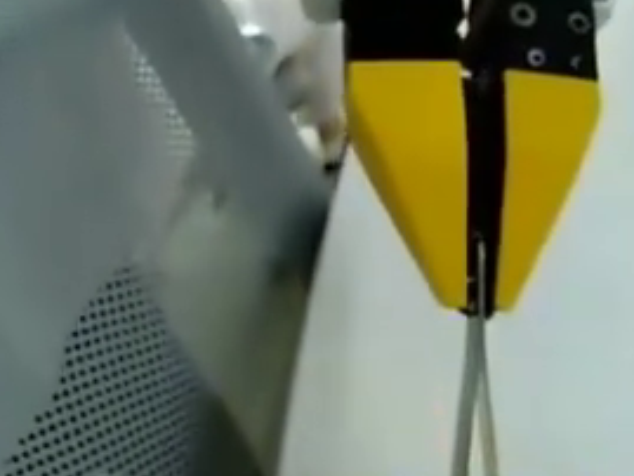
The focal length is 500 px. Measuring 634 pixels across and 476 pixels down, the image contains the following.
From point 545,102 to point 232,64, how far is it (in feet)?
0.521

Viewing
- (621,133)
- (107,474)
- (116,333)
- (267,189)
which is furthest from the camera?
(621,133)

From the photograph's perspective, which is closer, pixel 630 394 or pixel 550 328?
pixel 630 394

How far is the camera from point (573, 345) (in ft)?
0.573

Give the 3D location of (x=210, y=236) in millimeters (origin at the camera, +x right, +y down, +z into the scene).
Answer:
(-45, -1, 207)

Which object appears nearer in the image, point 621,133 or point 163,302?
point 163,302

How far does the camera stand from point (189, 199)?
0.201 m

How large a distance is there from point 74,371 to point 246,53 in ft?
0.488

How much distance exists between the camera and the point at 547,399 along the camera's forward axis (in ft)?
0.528

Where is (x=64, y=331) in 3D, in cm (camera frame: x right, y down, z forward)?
(-8.8, 3.0, 15.3)

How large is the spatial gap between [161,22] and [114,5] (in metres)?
0.023

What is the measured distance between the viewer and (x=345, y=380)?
17.9cm

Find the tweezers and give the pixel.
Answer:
[472,406]

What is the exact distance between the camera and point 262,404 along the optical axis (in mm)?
199

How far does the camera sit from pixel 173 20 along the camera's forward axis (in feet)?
0.625

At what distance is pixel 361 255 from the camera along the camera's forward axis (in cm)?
22.0

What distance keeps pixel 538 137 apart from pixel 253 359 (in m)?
0.154

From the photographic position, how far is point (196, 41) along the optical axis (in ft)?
0.651
